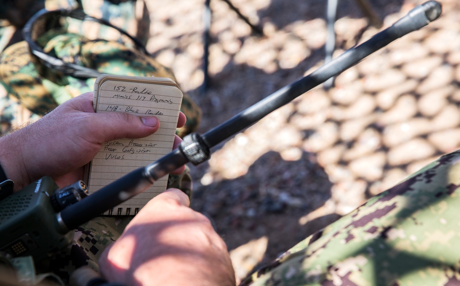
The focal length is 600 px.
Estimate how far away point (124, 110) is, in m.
0.61
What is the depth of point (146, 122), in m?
0.60
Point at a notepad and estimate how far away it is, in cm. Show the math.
Position in the image: (135, 149)
Opposite edges: (118, 214), (145, 77)
Apparent size = √((145 - 118)² + (214 - 77)²) = 140 px
Actual size ≈ 14.2 cm
Depth = focal length · actual size / apparent size = 600 · 14.2 / 140 = 60.9 cm
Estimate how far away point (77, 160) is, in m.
0.61
